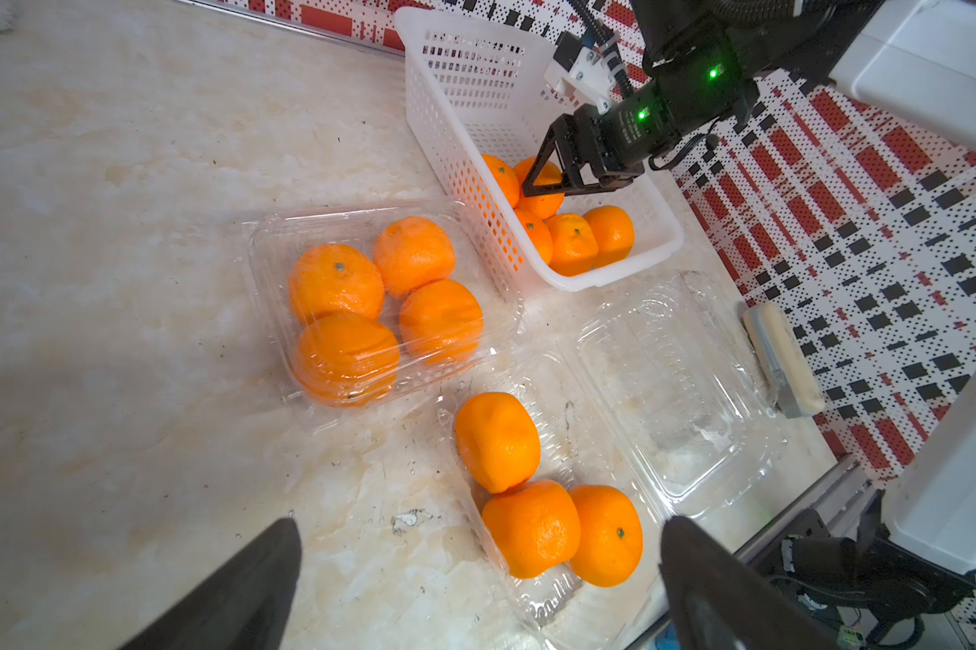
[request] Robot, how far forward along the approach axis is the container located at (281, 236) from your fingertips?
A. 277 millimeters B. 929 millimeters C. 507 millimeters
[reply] A
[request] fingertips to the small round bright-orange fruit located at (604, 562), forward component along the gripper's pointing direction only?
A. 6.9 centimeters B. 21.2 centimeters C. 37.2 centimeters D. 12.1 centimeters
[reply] D
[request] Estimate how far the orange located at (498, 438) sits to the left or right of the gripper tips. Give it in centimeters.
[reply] 1.4 centimeters right
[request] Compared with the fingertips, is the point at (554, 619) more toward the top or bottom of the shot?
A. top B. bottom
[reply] B
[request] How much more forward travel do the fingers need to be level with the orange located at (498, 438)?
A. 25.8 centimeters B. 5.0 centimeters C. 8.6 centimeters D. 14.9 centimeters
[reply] D
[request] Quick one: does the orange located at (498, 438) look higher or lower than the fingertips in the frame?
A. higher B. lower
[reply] A
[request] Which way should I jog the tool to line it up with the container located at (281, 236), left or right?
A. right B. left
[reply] B
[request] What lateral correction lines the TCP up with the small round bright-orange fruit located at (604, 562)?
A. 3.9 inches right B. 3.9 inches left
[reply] A
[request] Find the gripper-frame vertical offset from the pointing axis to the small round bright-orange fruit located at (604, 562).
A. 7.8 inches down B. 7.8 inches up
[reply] A
